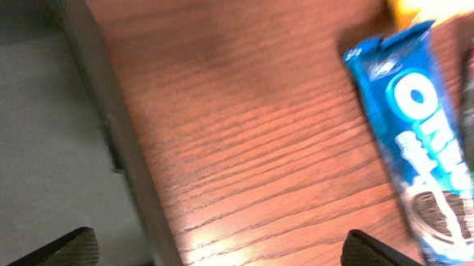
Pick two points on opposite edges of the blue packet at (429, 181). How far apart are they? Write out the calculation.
True size ≈ 16.9 cm
Opposite edges: (387, 37), (454, 265)
Size in pixels = √((454 − 387)² + (265 − 37)²) = 238 px
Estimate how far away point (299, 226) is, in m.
0.201
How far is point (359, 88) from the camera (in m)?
0.187
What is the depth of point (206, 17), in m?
0.171
